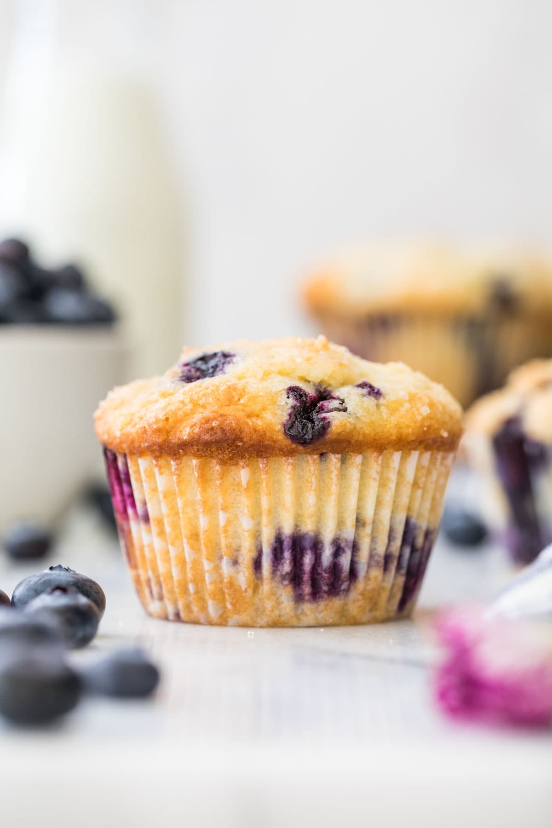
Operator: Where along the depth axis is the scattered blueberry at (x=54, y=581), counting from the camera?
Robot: From the lens, the scattered blueberry at (x=54, y=581) is about 11.1 inches away.
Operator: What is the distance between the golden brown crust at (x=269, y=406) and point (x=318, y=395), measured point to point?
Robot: In the real scene, the golden brown crust at (x=269, y=406) and point (x=318, y=395) are separated by 0.4 inches, point to point.
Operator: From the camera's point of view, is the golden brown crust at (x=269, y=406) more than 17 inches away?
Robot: No.
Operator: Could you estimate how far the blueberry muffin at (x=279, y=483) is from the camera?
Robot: The distance from the camera to the blueberry muffin at (x=279, y=483) is 11.8 inches.
